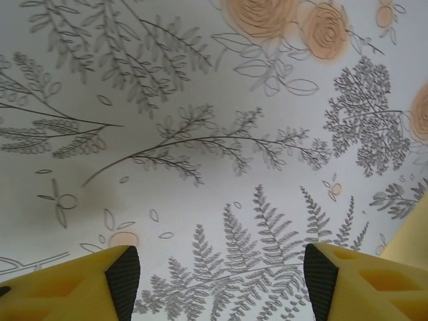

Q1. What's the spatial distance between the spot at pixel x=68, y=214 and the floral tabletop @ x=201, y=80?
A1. ~0.081 m.

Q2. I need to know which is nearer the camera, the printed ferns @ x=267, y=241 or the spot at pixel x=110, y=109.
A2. The spot at pixel x=110, y=109.

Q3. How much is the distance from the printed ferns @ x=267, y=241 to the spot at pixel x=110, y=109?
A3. ~0.109 m.

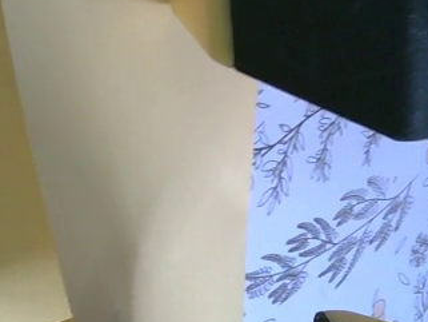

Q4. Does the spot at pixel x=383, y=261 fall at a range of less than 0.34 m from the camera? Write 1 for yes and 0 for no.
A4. 1

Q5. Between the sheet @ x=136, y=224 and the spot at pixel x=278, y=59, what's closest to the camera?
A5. The spot at pixel x=278, y=59.

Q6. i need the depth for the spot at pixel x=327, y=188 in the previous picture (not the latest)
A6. ~0.158 m.

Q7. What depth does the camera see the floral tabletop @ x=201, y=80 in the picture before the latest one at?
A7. ~0.116 m.

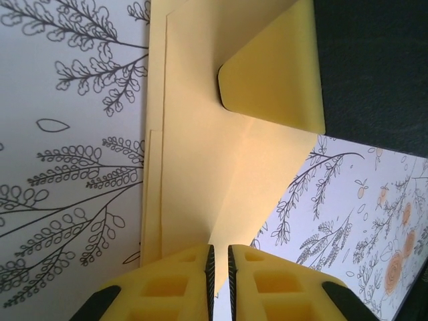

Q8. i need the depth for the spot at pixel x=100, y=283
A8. ~0.078 m.

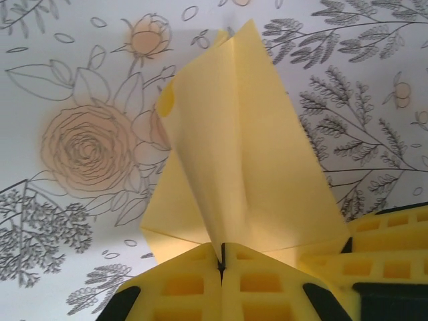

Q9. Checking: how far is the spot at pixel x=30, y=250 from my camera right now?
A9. ~0.114 m.

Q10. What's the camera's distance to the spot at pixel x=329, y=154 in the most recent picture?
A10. ~0.135 m.

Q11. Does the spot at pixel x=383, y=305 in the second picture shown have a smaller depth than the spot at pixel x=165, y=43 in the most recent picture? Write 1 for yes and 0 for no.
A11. 0

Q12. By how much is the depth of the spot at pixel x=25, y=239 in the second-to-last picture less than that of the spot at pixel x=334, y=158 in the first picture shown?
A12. 0.089 m.

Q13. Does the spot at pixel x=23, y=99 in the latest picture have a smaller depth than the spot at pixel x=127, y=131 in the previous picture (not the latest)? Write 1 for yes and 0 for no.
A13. 0

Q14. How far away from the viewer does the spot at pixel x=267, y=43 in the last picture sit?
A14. ~0.124 m.

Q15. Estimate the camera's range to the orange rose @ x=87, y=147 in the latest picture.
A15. ~0.114 m.

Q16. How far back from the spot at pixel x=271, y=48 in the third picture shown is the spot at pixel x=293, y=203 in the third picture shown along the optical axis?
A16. ~0.061 m.

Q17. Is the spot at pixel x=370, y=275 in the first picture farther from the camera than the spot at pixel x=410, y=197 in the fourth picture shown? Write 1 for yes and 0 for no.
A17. 0

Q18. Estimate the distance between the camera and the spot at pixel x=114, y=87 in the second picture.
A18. ~0.122 m.

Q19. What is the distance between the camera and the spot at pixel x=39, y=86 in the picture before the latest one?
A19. ~0.064 m.

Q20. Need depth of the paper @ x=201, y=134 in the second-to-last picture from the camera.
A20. ~0.093 m.

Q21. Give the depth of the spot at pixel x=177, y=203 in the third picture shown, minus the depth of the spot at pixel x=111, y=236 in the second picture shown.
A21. -0.030 m.

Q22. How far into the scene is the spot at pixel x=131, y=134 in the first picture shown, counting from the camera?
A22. ~0.110 m.

